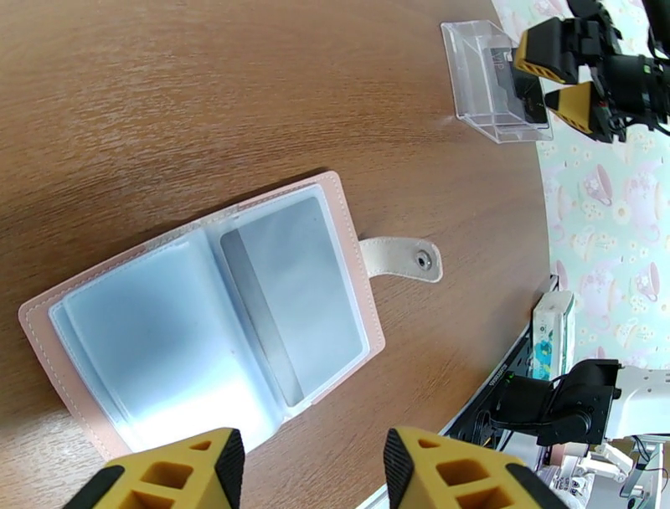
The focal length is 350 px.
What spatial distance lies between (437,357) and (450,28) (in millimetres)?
288

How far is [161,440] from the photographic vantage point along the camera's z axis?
11.8 centimetres

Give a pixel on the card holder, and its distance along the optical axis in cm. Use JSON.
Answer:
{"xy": [159, 335], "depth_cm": 12.0}

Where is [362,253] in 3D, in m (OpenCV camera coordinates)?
(0.023, -0.006, 0.188)

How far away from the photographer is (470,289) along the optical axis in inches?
10.52

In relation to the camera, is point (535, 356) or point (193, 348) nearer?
point (193, 348)

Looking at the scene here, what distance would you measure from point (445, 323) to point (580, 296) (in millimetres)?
420

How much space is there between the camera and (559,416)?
0.24 meters

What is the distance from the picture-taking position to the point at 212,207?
0.14 meters

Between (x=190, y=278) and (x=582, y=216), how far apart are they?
571mm

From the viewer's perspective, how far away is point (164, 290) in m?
0.12

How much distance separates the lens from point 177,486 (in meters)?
0.07

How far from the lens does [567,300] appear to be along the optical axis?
14.39 inches

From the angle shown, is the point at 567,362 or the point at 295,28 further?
the point at 567,362

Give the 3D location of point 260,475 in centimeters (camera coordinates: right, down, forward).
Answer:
(-2.9, 10.7, 15.3)

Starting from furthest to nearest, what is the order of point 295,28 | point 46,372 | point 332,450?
point 332,450 > point 295,28 > point 46,372

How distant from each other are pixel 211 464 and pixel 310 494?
13.9 cm

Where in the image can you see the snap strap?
(402,258)

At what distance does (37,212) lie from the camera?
9.5 cm
